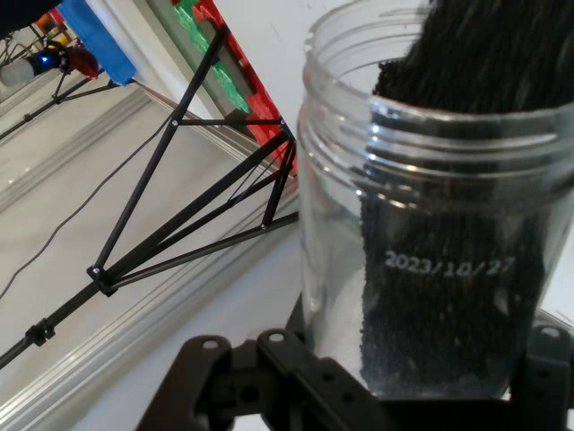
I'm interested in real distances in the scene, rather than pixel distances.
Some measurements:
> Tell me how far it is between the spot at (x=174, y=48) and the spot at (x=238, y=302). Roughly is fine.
0.6 m
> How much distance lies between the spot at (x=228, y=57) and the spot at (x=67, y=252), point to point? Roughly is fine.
1.0 m
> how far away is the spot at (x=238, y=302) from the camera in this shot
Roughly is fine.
1.1 m
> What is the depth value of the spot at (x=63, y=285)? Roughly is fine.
1.6 m
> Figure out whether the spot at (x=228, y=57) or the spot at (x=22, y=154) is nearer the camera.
The spot at (x=228, y=57)
